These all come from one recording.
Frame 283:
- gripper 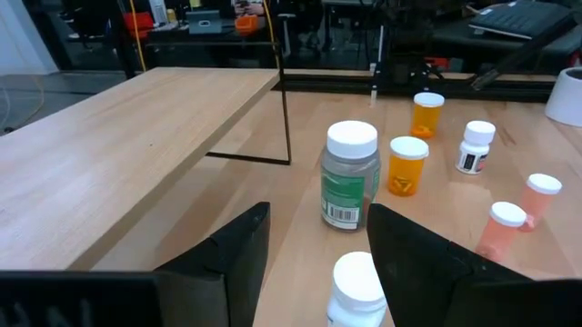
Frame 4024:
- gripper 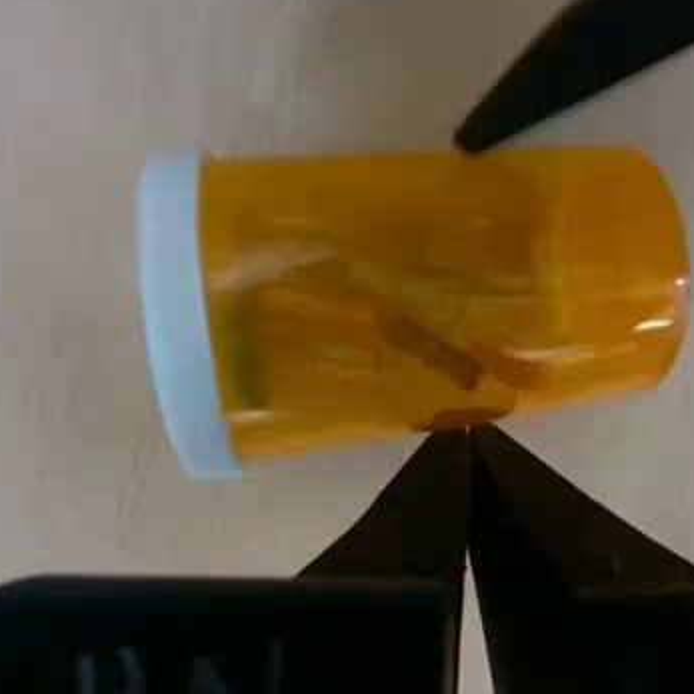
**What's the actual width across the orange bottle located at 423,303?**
0.041 m

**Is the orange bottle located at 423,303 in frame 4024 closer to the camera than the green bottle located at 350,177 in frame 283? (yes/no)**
yes

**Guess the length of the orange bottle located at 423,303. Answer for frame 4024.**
0.077 m

